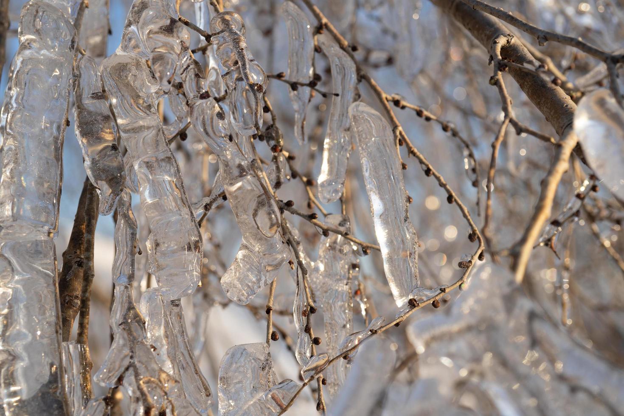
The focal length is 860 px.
Q1. What depth does the camera see the ice sheath on twig at (240, 199) at, in centimeters?
A1. From the viewpoint of this photo, the ice sheath on twig at (240, 199) is 40.9 cm away.

Q2. In terms of distance to the camera, which is greater: the spot at (306, 82) or the spot at (175, 30)?
A2. Between the spot at (306, 82) and the spot at (175, 30), the greater distance from the camera belongs to the spot at (306, 82).

Q3. camera to the spot at (22, 260) distance pls
(Unit: centimeters)
A3. Looking through the camera, the spot at (22, 260) is about 38.8 cm away.

Q4. Looking at this photo, what's the depth of the spot at (182, 271), in centimeters?
A4. Along the camera's viewing axis, the spot at (182, 271) is 39.3 cm out.

